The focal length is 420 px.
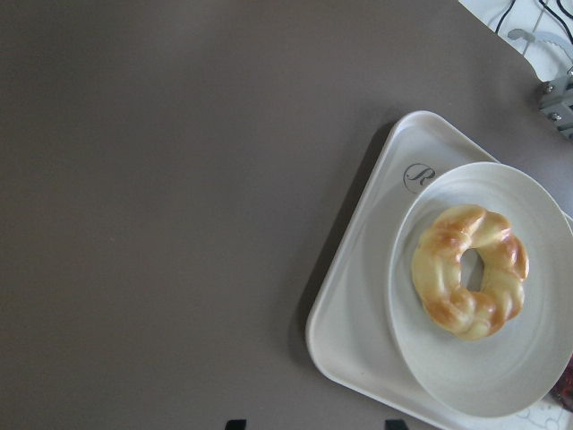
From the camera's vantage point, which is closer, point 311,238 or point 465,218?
point 311,238

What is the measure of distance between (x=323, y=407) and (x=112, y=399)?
130 mm

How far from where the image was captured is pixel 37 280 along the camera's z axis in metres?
0.214

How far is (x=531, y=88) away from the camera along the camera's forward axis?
39.4 cm

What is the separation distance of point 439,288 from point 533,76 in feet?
0.804

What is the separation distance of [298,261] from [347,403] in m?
0.102

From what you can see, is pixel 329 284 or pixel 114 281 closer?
pixel 114 281

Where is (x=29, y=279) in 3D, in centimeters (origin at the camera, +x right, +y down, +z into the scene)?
(-13.2, 3.2, 21.3)

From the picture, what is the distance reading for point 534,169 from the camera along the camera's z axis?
382 millimetres

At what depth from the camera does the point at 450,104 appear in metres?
0.347

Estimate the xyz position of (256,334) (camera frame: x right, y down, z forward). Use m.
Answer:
(-0.019, 0.073, 0.259)

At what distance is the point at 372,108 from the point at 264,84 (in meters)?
0.087

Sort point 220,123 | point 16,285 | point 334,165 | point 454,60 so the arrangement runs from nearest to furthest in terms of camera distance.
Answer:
point 16,285 → point 220,123 → point 334,165 → point 454,60

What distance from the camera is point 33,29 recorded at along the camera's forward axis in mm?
224

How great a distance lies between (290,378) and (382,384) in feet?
0.227

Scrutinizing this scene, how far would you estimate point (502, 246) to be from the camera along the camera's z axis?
0.330 meters

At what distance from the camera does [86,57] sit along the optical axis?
0.766ft

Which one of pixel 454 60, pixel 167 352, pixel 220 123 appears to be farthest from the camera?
pixel 454 60

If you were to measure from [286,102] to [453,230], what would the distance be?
15.3 centimetres

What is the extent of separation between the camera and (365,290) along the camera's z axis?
0.290 m

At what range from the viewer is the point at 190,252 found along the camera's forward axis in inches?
9.70

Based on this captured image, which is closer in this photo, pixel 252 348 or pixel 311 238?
pixel 252 348

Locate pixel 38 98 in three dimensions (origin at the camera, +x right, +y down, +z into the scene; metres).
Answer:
(-0.133, -0.064, 0.222)
